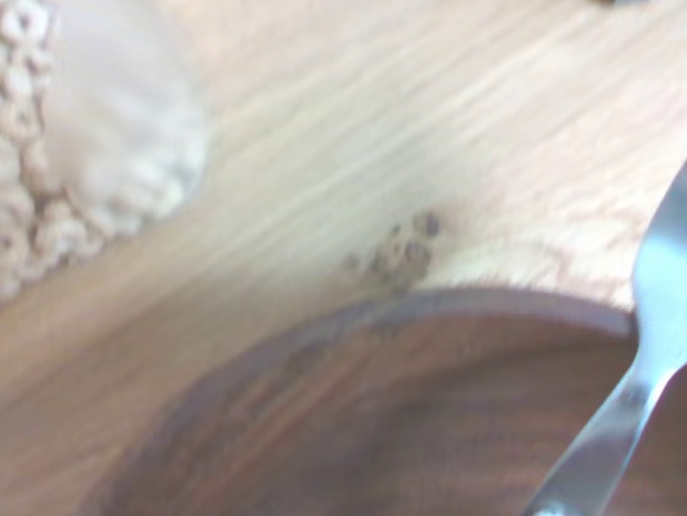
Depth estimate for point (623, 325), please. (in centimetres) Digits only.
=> 15.2
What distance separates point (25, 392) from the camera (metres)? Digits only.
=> 0.217
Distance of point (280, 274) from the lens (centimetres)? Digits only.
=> 22.0
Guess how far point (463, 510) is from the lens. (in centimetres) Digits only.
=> 18.8
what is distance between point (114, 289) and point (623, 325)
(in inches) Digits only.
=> 5.5
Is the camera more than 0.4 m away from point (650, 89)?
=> no
